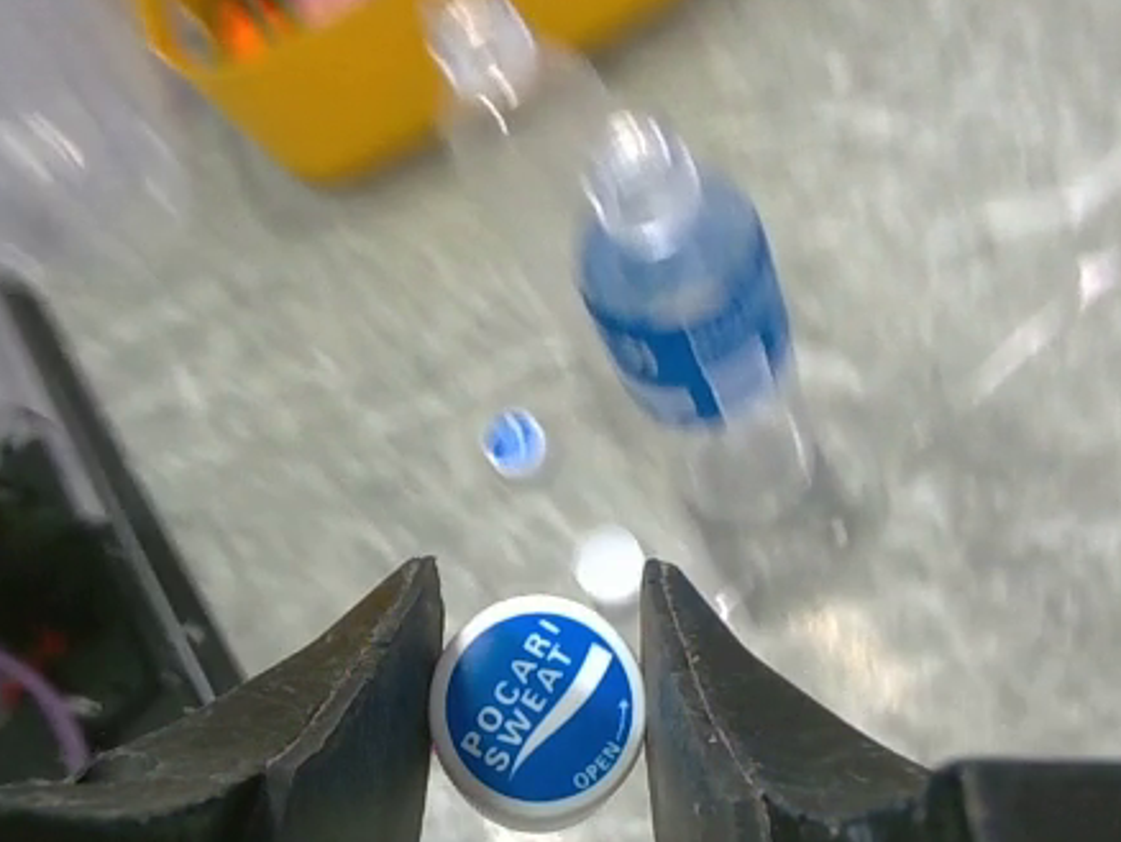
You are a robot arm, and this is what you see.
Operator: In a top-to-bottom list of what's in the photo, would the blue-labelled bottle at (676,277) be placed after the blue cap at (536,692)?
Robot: no
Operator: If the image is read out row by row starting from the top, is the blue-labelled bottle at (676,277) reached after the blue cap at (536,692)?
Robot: no
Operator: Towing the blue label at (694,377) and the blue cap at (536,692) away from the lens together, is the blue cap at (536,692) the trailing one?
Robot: yes
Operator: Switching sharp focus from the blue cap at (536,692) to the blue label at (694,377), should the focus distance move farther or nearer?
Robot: farther
